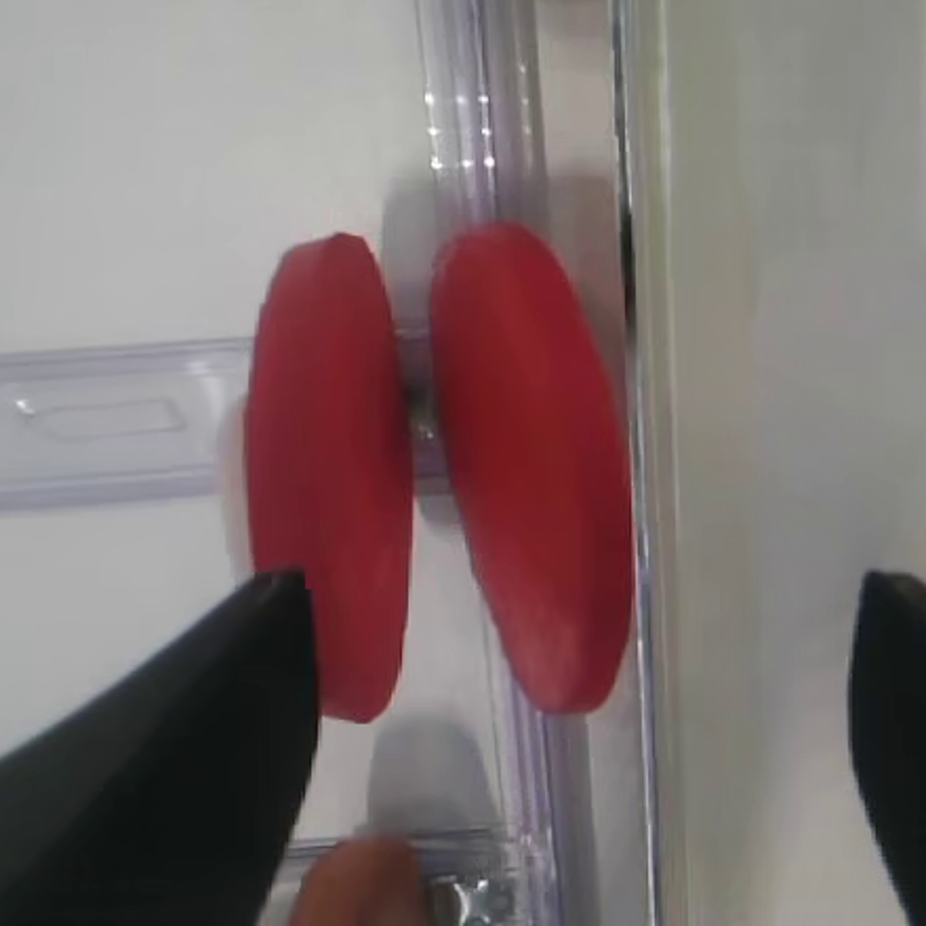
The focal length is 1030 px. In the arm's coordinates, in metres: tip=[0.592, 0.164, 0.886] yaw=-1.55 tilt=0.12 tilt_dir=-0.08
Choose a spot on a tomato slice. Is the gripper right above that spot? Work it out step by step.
Tomato slice: at (529, 421)
Where the gripper would land: (581, 538)
Offset right in the image: about -0.008 m
Offset up in the image: about 0.014 m
Image right, in the arm's axes = (cos(yaw), sin(yaw)) = (cos(-1.55), sin(-1.55)) = (0.021, -1.000)
Image up, in the arm's axes = (-sin(yaw), cos(yaw)) = (1.000, 0.021)
Move = offset right * image right + offset up * image up = -0.008 * (0.021, -1.000) + 0.014 * (1.000, 0.021) = (0.014, 0.008) m
Goal = tip + move = (0.592, 0.164) + (0.014, 0.008) = (0.606, 0.172) m
Length of the move = sqrt(0.014^2 + 0.008^2) = 0.016 m
Lined up (within 0.02 m)? 0.016 < 0.02, so yes
